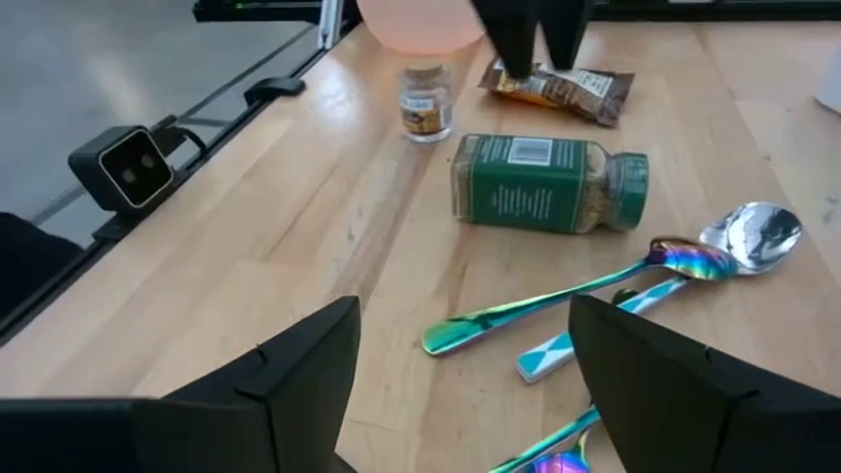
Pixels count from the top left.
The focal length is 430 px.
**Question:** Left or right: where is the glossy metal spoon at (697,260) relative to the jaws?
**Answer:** Easy: right.

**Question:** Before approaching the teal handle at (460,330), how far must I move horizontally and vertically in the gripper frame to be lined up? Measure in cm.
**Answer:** The in-plane displacement from the gripper axis to the teal handle at (460,330) amounts to 0.7 cm right and 5.7 cm down.

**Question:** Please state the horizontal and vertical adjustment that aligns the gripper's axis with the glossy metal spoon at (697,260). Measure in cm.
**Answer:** The gripper should go 12.5 cm right and 2.8 cm down.

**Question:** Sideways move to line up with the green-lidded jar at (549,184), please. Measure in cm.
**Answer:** Approximately 5.9 cm right.

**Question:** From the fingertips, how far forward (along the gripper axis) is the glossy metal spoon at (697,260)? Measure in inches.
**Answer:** 3.8 in in the pointing direction.

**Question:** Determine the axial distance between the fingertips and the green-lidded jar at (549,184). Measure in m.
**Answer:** Roughly 0.132 m.

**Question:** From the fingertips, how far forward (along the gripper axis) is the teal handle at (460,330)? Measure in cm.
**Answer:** About 7.9 cm along the axis.

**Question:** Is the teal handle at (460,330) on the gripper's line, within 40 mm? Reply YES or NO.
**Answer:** NO

